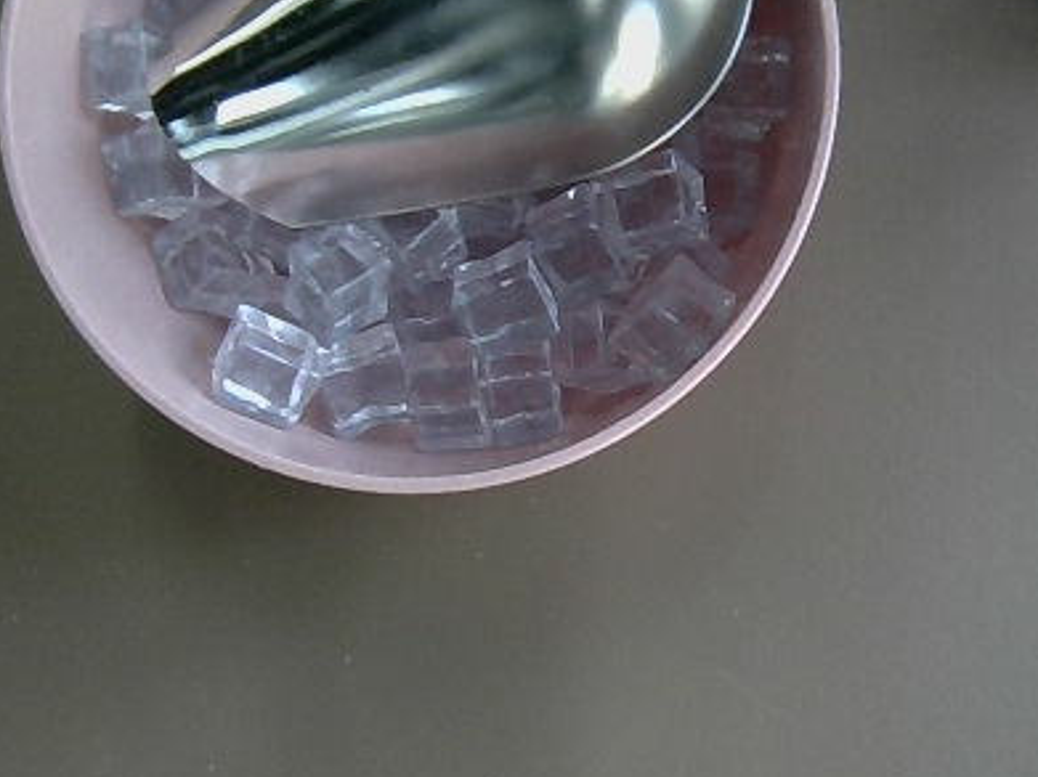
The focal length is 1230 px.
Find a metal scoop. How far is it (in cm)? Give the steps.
Location: (402, 67)
Opposite edges: (155, 74), (723, 74)
Apparent size = 723 − 155 = 568 px
Real size ≈ 14.9 cm
Depth = focal length × real size / apparent size = 1230 × 14.9 / 568 = 32.3 cm
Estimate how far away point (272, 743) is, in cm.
38.7
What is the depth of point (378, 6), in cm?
29.8
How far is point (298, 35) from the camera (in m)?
0.307
